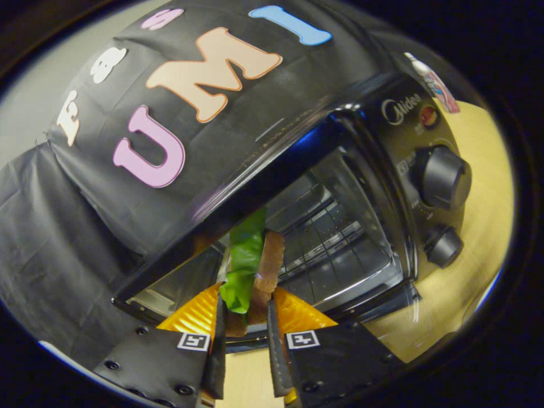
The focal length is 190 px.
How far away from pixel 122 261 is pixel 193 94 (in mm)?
832

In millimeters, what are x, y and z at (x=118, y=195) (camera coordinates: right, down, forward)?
(-645, -50, 592)

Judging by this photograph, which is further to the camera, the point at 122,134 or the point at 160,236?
the point at 160,236

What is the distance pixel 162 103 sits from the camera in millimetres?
430

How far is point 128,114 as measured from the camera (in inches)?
17.10

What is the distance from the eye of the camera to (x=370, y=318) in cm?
12.8

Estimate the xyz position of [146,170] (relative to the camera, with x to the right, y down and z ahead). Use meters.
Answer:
(-0.453, -0.147, 0.559)

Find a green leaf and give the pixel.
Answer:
(242, 258)

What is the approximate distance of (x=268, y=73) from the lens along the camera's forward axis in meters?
0.408

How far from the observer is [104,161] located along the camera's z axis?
0.519 meters

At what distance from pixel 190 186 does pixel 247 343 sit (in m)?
0.568

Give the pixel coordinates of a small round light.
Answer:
(428, 117)

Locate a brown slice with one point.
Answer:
[270, 265]

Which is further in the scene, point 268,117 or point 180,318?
point 268,117

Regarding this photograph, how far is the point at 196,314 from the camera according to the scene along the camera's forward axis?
0.080m

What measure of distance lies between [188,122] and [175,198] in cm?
31.7

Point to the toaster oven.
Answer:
(390, 187)

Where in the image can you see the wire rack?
(327, 238)

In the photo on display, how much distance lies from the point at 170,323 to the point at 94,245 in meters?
0.864

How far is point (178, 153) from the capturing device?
1.746 ft

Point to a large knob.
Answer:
[443, 177]

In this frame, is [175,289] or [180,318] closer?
[180,318]

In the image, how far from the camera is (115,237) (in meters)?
0.640
